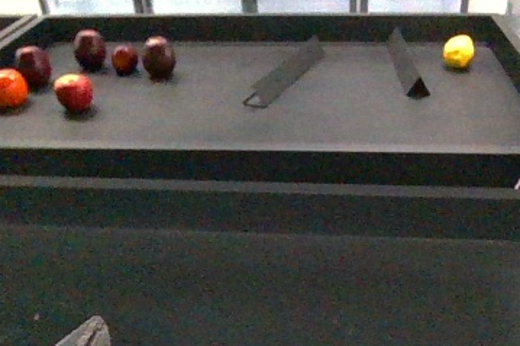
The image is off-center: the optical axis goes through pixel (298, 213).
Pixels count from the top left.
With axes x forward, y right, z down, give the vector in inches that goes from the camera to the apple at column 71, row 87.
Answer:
(44.3, -17.5, -9.8)
